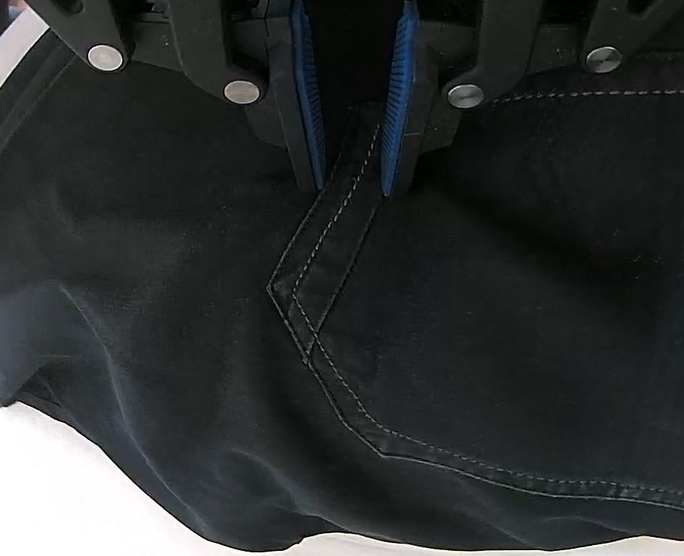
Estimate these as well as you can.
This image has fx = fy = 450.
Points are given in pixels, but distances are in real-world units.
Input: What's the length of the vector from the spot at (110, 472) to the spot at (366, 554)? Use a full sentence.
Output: The spot at (366, 554) lies at a distance from the spot at (110, 472) of about 11.1 inches.
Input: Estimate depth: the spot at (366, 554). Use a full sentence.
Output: In camera coordinates, the spot at (366, 554) has a depth of 10.7 inches.
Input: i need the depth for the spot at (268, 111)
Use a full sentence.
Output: The spot at (268, 111) has a depth from the camera of 3.5 inches.
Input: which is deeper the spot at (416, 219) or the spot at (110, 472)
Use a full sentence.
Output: Comparing the spot at (110, 472) and the spot at (416, 219), the more distant object is the spot at (110, 472).
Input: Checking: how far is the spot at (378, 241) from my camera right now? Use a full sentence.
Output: The distance between the camera and the spot at (378, 241) comes out to 5.1 inches.
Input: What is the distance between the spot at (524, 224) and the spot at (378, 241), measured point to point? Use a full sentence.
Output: The spot at (378, 241) lies at a distance from the spot at (524, 224) of about 1.6 inches.
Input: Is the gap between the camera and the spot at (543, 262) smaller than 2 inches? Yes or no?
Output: No.
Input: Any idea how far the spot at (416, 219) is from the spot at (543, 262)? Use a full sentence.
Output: The direct distance between the spot at (416, 219) and the spot at (543, 262) works out to 1.5 inches.
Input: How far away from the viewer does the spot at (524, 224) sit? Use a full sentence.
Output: The range from the camera to the spot at (524, 224) is 4.5 inches.
